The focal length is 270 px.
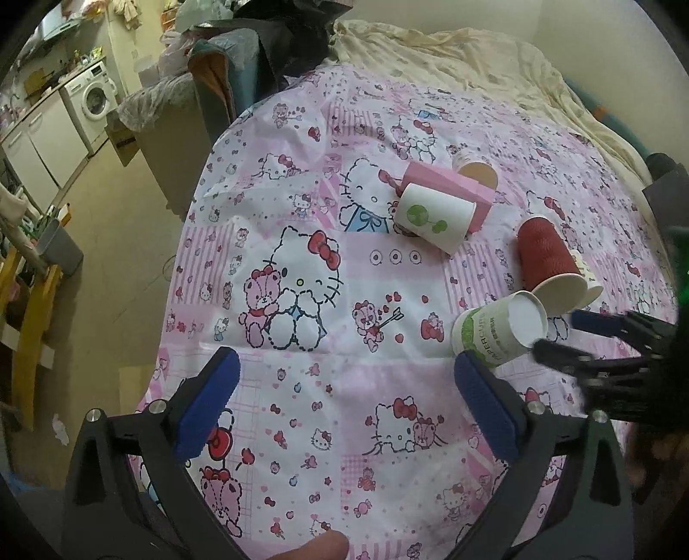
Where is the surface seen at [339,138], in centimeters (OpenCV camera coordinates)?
(-1.2, -23.1, 40.6)

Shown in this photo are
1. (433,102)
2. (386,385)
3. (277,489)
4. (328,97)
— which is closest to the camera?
(277,489)

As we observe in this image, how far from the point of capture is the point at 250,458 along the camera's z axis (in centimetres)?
16.6

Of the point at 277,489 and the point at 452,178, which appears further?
the point at 452,178

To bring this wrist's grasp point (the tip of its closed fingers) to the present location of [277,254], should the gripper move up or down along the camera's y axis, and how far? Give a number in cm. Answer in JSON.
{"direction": "up", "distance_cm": 5.7}

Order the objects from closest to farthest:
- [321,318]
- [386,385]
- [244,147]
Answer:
1. [386,385]
2. [321,318]
3. [244,147]

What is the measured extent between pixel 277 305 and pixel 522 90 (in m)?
1.339

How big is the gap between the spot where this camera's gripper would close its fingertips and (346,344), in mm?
113

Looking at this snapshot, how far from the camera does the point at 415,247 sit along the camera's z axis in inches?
12.05

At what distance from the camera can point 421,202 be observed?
0.273 m

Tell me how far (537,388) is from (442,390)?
0.128 m

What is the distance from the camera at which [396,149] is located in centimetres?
40.8

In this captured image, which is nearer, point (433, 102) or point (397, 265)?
point (397, 265)

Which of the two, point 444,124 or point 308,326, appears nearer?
point 308,326

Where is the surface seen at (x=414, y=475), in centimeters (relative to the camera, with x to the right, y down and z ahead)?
(5.9, 17.1, 17.6)

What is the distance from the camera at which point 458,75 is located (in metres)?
0.741

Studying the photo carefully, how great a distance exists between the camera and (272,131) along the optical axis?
35.0cm

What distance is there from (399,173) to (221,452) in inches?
15.98

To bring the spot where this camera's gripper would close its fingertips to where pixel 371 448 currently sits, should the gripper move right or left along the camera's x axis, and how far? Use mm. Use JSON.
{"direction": "right", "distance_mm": 22}

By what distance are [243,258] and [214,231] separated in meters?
0.069

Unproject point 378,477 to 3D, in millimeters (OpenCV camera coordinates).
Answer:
(27, 167, 173)

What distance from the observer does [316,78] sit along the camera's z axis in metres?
0.407

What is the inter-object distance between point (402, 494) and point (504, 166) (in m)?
0.542

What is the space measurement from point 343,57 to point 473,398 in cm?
92.0

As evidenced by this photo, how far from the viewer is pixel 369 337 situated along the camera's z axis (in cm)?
25.0

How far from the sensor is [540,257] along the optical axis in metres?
0.256

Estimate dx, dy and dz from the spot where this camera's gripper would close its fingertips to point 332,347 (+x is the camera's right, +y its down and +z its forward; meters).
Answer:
(-0.012, 0.030, 0.103)
